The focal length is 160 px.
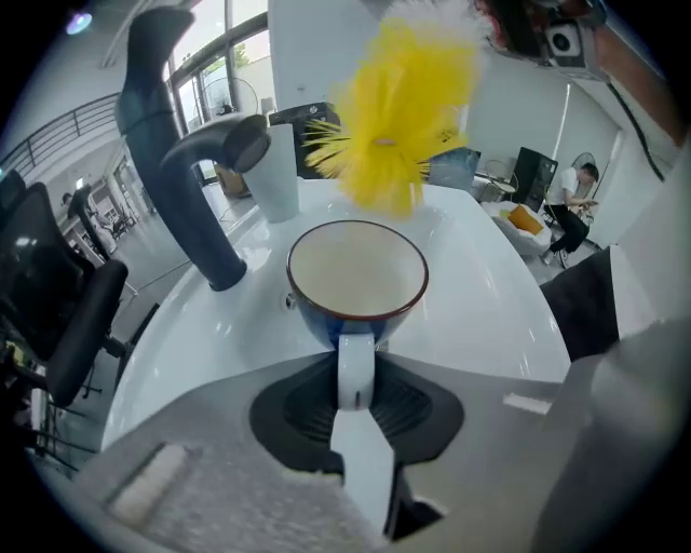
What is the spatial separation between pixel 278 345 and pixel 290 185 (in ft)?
0.62

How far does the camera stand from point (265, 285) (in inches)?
5.75

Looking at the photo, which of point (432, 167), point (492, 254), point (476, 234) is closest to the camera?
point (492, 254)

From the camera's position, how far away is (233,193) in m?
1.94

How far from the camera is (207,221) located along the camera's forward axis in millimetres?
107

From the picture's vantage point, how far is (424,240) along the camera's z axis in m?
0.20

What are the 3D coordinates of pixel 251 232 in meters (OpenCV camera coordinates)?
(-0.135, -0.056, 0.206)

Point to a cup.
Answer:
(358, 273)

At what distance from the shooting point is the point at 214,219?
11.6 cm

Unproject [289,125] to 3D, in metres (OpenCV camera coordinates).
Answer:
(-0.067, -0.171, 0.146)

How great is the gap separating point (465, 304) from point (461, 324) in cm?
2.1

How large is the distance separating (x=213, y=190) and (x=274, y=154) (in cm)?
349.0

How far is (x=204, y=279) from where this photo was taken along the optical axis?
146 millimetres

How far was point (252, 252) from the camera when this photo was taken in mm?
178

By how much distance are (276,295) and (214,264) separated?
65 mm

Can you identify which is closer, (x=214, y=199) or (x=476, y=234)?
(x=476, y=234)

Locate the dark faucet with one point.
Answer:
[180, 151]

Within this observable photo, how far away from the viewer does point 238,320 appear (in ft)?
0.40

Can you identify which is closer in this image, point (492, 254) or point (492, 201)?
point (492, 254)
